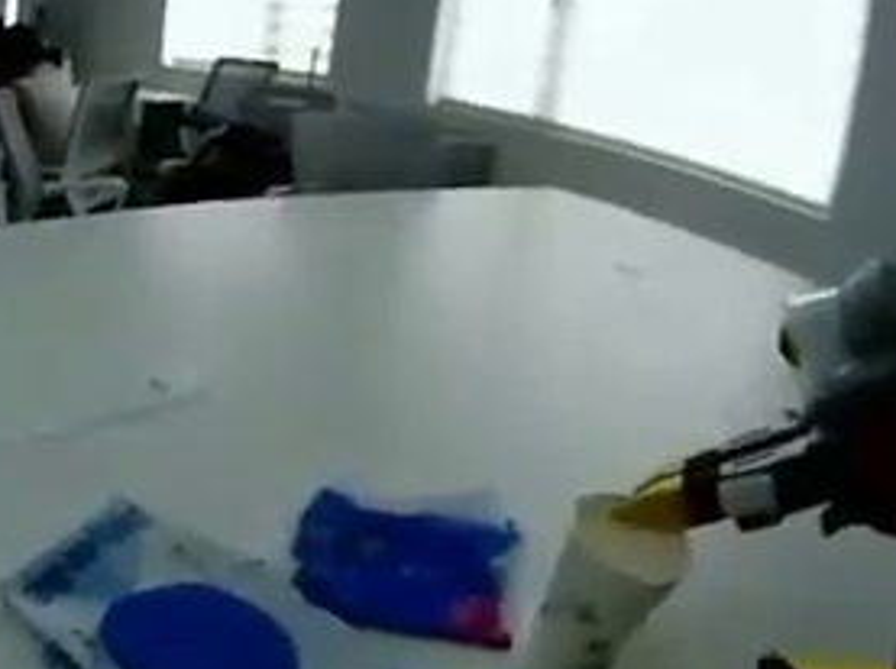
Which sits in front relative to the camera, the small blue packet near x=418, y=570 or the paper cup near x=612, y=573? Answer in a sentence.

Depth-wise, of the small blue packet near x=418, y=570 and the paper cup near x=612, y=573, the nearer is the paper cup.

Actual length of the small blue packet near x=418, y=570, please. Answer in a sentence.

Lengthwise, the small blue packet near x=418, y=570 comes in at around 122 millimeters.

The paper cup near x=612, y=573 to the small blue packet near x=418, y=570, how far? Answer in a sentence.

Taking depth into account, the paper cup near x=612, y=573 and the small blue packet near x=418, y=570 are 119 millimeters apart.

